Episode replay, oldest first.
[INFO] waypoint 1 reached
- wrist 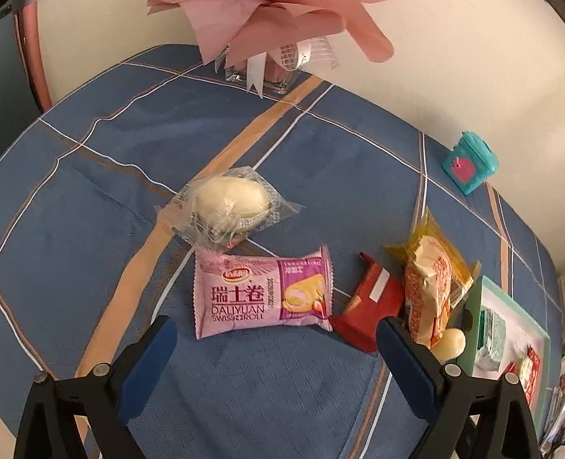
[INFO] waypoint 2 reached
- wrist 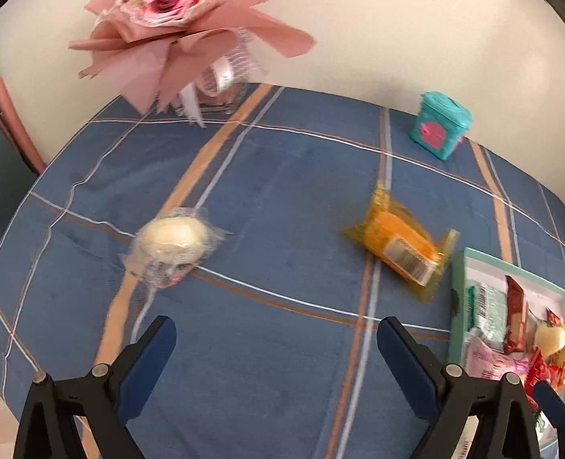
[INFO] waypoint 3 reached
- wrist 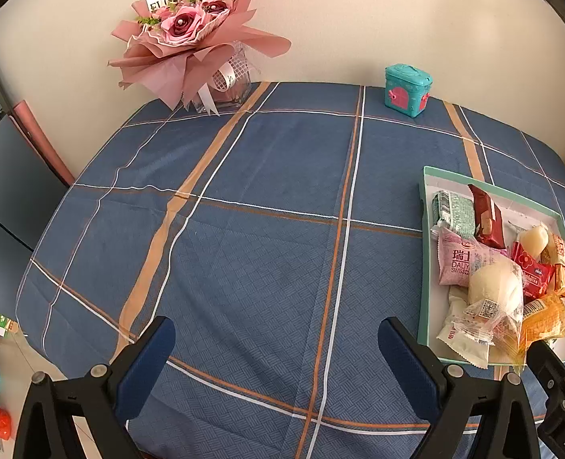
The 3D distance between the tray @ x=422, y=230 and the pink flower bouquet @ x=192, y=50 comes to 43 cm.
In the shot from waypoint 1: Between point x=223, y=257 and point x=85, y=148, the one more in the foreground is point x=223, y=257.
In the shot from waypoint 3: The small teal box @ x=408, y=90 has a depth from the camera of 34 cm.
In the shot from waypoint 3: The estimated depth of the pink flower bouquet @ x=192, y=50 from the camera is 31 cm.
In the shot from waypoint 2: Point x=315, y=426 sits 14 cm from the camera.
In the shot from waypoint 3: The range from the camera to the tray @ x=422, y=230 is 24 cm.
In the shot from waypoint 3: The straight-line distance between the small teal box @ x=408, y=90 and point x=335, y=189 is 26 cm.
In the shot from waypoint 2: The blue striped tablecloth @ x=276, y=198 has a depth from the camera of 26 cm.
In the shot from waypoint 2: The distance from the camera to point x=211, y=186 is 27 cm.
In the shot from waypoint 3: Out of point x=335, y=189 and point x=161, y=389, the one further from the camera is point x=335, y=189.
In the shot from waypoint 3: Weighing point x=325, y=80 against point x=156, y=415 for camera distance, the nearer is point x=156, y=415.
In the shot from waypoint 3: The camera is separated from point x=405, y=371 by 7 cm.
